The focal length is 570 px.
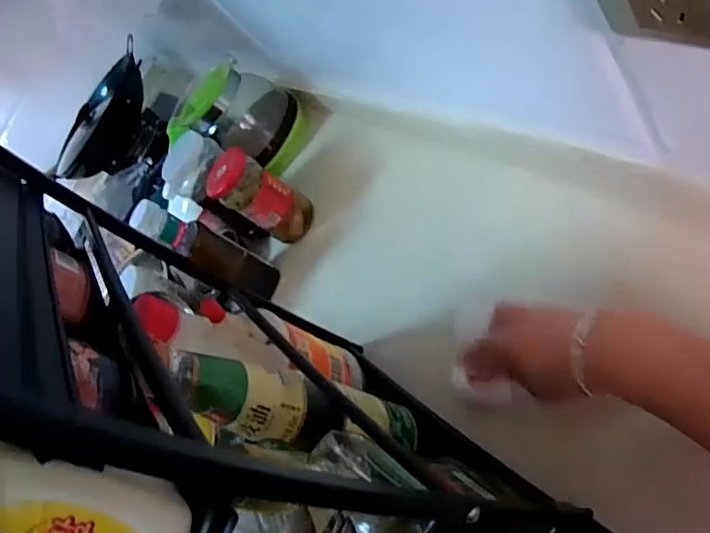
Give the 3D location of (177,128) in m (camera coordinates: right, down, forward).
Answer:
(-0.275, -0.197, 0.800)

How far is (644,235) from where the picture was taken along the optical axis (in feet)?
1.21

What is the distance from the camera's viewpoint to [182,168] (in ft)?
2.25

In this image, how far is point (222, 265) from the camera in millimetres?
693

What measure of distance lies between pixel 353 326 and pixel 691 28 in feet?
1.45

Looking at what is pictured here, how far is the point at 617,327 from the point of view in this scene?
1.038 feet

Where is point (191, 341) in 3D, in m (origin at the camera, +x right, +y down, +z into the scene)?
(-0.126, 0.053, 0.411)

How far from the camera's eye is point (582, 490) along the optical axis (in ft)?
1.19

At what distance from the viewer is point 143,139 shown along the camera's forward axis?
142.1 centimetres

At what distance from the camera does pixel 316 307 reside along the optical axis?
649mm

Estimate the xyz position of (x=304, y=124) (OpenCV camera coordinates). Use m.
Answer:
(-0.082, -0.204, 0.822)

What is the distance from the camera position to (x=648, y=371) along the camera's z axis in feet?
0.94

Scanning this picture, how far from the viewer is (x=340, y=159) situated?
2.395ft

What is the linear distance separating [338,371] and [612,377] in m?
0.24
